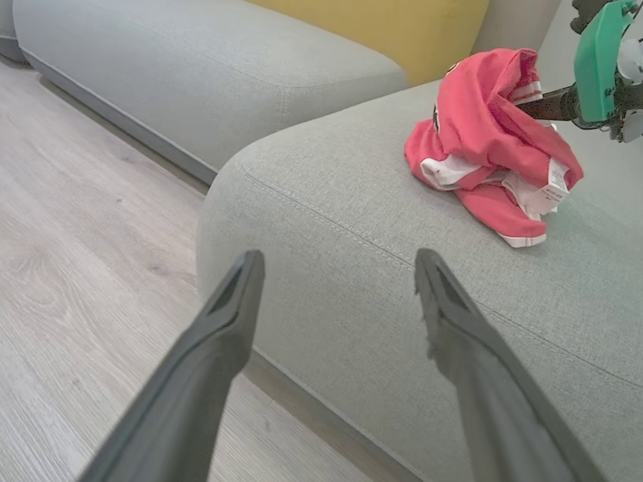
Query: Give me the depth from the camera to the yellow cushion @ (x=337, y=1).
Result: 1.111 m
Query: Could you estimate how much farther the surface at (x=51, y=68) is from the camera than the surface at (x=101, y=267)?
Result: 0.429 m
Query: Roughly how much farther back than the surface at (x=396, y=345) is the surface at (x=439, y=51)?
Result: 0.659 m
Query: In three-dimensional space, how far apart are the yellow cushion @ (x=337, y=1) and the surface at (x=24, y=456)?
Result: 1.240 m
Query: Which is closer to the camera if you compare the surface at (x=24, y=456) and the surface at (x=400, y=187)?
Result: the surface at (x=400, y=187)
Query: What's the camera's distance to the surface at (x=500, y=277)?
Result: 0.335 m
